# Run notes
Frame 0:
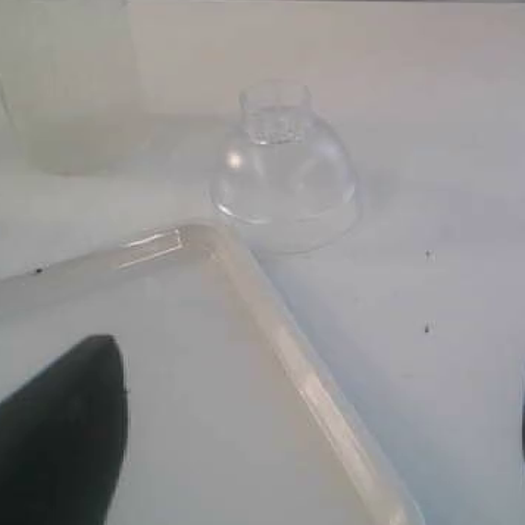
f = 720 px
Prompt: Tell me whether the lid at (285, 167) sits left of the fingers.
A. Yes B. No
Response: A

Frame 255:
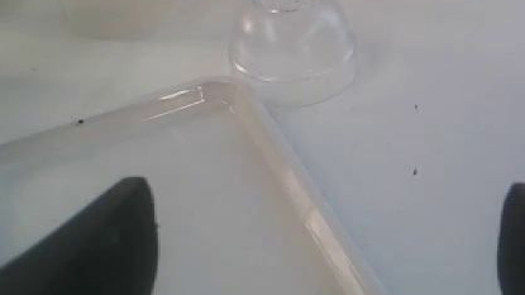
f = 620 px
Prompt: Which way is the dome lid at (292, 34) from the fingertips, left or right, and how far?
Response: left: 0.6 inches

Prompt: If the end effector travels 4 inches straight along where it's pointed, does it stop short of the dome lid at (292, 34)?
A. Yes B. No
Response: A

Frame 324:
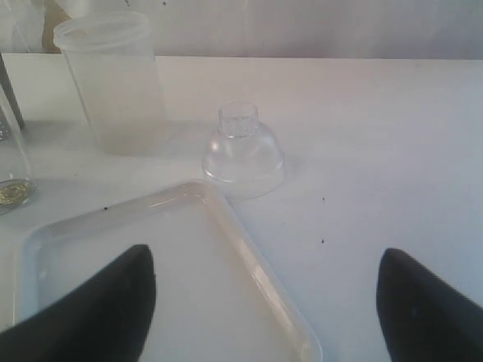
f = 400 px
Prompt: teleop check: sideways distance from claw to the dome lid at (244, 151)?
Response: left: 0.6 inches

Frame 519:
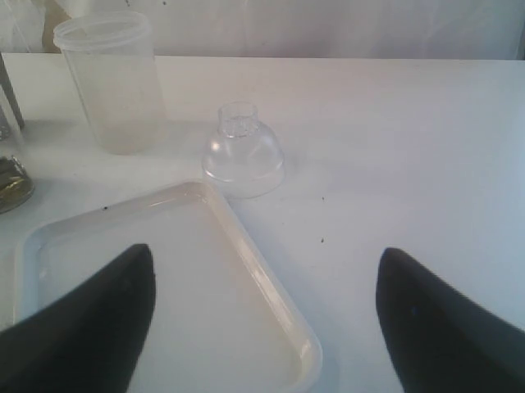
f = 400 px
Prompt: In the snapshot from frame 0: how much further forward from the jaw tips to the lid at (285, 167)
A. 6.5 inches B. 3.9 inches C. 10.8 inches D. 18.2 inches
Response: C

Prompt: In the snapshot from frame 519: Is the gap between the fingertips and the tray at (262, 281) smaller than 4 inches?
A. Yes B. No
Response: B

